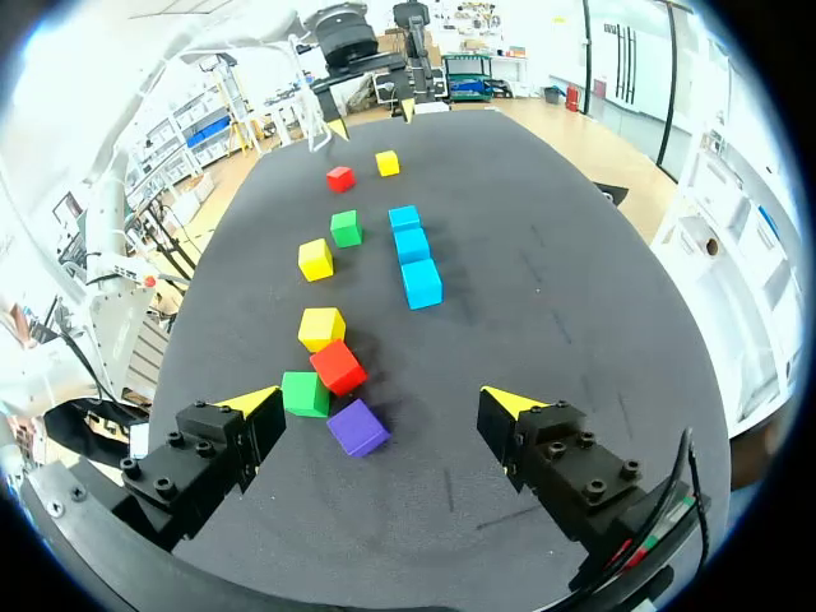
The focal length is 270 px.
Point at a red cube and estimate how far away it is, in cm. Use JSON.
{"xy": [341, 372], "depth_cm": 19.0}
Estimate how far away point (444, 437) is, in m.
0.176
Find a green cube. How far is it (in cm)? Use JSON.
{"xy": [304, 392], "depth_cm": 18.4}
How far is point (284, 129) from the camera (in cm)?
236.0
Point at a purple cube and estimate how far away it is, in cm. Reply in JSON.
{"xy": [355, 427], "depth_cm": 16.3}
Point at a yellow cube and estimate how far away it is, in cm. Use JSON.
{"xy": [315, 262], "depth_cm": 27.2}
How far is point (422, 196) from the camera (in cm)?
35.3
